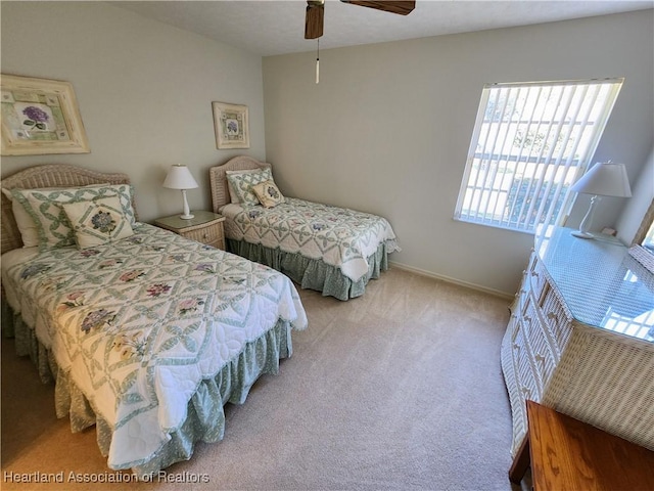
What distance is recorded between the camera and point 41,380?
164cm

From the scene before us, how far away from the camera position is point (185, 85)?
8.92 ft

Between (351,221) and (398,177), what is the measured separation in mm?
710

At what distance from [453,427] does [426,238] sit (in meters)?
1.89

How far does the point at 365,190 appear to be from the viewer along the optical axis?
10.5ft

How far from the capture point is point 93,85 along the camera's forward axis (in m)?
2.14

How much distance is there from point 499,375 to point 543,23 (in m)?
2.57

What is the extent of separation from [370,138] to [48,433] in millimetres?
3251

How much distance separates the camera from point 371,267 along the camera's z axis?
9.39 ft

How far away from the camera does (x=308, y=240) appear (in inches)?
103

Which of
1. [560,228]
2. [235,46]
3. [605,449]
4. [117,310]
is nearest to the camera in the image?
[605,449]

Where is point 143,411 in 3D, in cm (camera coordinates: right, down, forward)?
(-72, 65, 108)

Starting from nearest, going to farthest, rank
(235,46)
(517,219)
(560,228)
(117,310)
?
(117,310), (560,228), (517,219), (235,46)

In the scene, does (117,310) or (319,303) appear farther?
(319,303)

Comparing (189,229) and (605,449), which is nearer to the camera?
(605,449)

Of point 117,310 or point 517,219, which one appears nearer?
point 117,310

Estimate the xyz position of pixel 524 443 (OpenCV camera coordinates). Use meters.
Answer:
(0.84, 0.84, 1.17)

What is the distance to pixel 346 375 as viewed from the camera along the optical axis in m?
1.80

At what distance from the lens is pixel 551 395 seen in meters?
1.15

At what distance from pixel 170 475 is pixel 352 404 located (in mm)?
938

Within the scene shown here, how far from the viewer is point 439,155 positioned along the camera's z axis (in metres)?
2.69

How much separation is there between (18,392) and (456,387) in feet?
8.51

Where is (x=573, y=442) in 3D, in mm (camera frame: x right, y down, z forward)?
(930, 741, 1039)
